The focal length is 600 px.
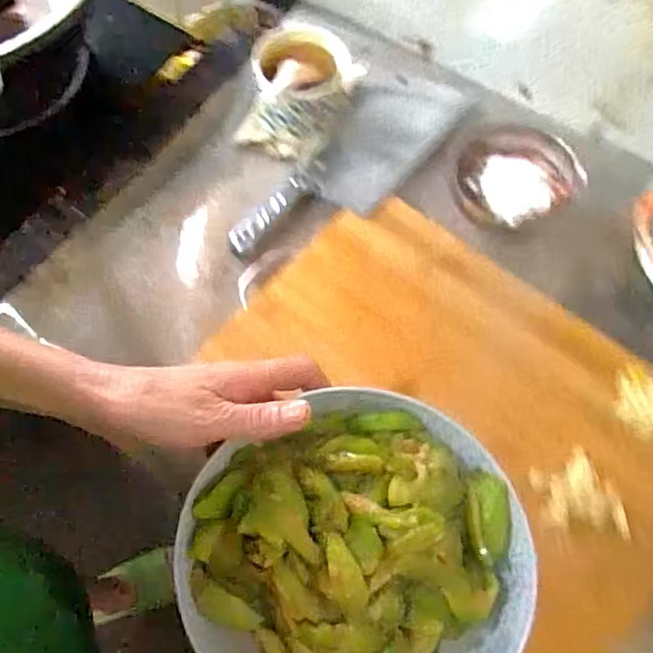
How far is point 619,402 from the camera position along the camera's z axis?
0.53m

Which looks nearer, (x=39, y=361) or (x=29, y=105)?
(x=39, y=361)

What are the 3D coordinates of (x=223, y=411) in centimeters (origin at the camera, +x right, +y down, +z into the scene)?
(-5.7, 4.5, 31.0)

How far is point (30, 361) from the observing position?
1.015 ft

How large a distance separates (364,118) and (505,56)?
0.580 feet

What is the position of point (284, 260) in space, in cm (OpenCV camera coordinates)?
(-4.5, -6.0, 57.0)

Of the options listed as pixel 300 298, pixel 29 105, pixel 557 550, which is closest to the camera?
pixel 557 550

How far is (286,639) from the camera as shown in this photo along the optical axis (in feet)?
1.03

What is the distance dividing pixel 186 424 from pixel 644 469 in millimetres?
377

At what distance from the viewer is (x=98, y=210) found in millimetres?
575

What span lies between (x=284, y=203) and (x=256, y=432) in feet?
1.08

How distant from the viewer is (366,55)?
69.0 cm

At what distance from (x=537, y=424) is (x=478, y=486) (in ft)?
0.67

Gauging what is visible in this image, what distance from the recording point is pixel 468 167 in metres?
0.60

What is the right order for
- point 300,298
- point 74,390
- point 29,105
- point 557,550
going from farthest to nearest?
point 29,105
point 300,298
point 557,550
point 74,390

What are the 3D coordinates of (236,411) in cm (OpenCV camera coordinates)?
(-5.0, 4.5, 31.3)

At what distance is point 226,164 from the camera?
614 mm

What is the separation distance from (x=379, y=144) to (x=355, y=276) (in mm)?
190

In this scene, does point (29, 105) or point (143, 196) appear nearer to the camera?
point (143, 196)

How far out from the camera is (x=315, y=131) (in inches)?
24.74

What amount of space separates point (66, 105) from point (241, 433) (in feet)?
1.77

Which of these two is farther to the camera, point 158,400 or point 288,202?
point 288,202

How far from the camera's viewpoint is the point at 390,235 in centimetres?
57.5
